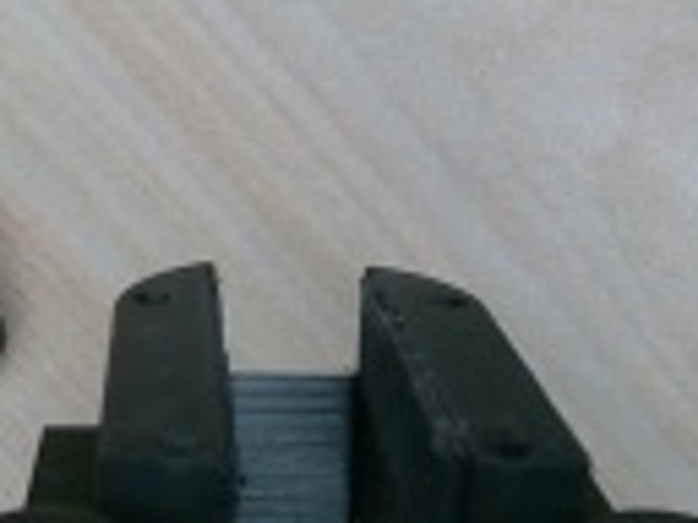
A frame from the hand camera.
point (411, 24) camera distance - 5.9 inches
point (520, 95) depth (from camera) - 5.9 inches
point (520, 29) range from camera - 5.9 inches
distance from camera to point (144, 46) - 5.7 inches
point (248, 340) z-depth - 5.6 inches
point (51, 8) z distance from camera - 5.7 inches
